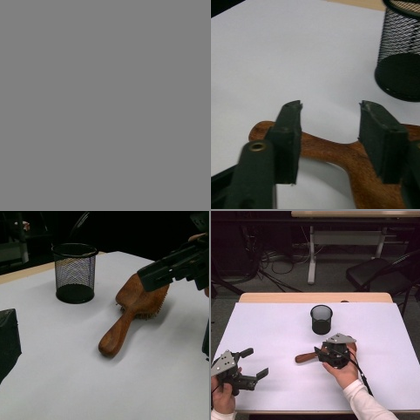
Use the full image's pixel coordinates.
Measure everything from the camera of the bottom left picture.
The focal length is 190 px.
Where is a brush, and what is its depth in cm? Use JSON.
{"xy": [130, 313], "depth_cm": 31.3}
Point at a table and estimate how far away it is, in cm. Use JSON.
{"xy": [45, 376], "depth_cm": 23.5}
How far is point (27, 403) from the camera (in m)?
0.20
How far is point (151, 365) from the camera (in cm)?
26.2
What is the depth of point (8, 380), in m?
0.23
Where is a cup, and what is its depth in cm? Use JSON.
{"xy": [75, 272], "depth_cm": 34.8}
